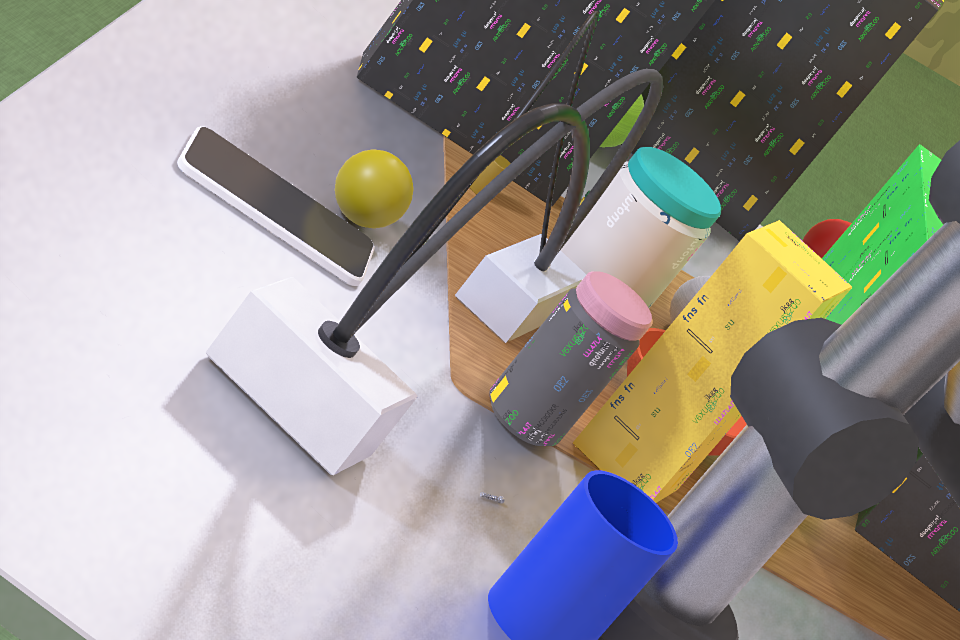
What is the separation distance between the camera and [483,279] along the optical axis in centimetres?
191.3

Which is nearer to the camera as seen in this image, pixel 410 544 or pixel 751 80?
pixel 410 544

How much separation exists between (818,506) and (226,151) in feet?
1.68

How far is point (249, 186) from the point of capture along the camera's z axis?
184.7 cm

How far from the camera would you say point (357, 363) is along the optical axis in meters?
1.63

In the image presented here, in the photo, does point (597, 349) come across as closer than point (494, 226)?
Yes

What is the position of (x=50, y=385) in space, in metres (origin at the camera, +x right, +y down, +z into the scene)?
(-0.244, 0.037, 1.512)

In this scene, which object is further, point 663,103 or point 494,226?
point 663,103

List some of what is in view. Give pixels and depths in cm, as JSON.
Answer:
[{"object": "phone", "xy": [276, 205], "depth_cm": 184.9}]

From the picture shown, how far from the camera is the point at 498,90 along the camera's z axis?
83.85 inches

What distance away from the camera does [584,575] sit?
62.19 inches

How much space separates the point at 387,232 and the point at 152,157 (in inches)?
8.38

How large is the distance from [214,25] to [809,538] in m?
0.60

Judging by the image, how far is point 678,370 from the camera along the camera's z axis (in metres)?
1.82

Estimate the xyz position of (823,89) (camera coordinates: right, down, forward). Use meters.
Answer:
(0.301, -0.202, 2.327)

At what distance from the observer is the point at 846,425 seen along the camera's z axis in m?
1.58

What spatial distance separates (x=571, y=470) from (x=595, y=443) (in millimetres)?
32

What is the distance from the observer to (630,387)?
1833mm
